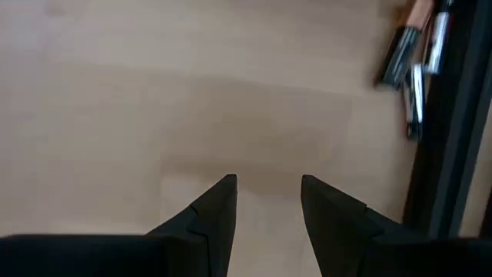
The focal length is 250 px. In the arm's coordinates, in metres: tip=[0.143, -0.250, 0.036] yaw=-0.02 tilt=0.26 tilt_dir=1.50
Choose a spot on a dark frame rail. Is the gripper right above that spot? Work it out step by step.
Dark frame rail: pixel (453, 115)
Spot straight below the gripper: (265, 163)
Error right in the picture ≈ 0.103 m
Error up in the picture ≈ 0.029 m
Picture right, in the arm's axes = (cos(yaw), sin(yaw)) = (cos(-0.02), sin(-0.02)) = (1.000, -0.020)
Picture up, in the arm's axes = (-sin(yaw), cos(yaw)) = (0.020, 1.000)
Move = error right × picture right + error up × picture up = 0.103 × (1.000, -0.020) + 0.029 × (0.020, 1.000) = (0.104, 0.027) m
New position = tip + move = (0.143, -0.250) + (0.104, 0.027) = (0.247, -0.223) m
Length of the move = √(0.104² + 0.027²) = 0.107 m
Lined up (within 0.02 m)? 0.107 ≥ 0.02, so no
